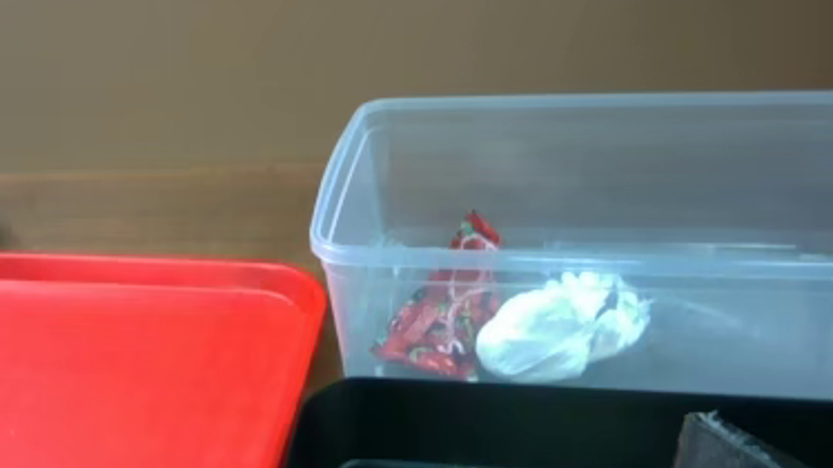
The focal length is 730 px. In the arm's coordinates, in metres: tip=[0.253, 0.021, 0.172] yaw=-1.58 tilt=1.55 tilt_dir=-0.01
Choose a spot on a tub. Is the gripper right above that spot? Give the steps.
Tub: at (664, 148)
Where the gripper would land: below the picture
Error right in the picture ≈ 0.189 m
Error up in the picture ≈ 0.321 m
Picture right, in the arm's axes = (cos(yaw), sin(yaw)) = (cos(-1.58), sin(-1.58)) = (-0.009, -1.000)
Picture up, in the arm's axes = (-sin(yaw), cos(yaw)) = (1.000, -0.009)
Move = error right × picture right + error up × picture up = 0.189 × (-0.009, -1.000) + 0.321 × (1.000, -0.009) = (0.319, -0.192) m
Goal = tip + move = (0.253, 0.021) + (0.319, -0.192) = (0.572, -0.171) m
Length of the move = √(0.319² + (-0.192)²) = 0.372 m
Lined up (within 0.02 m)? 0.372 ≥ 0.02, so no
